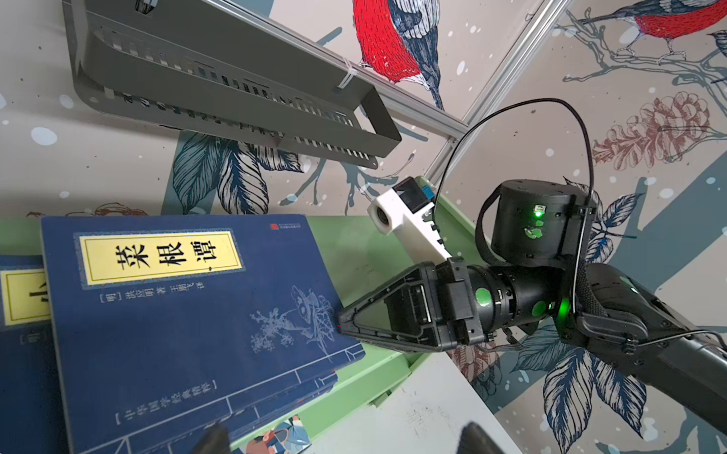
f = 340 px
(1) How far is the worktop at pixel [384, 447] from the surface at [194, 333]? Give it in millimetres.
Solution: 485mm
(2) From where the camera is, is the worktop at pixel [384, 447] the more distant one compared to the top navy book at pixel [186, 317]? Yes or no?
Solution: yes
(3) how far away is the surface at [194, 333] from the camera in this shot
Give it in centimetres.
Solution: 20.1cm
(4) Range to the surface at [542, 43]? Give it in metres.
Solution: 0.795m
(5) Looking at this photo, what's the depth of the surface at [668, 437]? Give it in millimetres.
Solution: 638mm
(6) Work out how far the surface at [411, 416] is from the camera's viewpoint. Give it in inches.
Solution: 25.5in
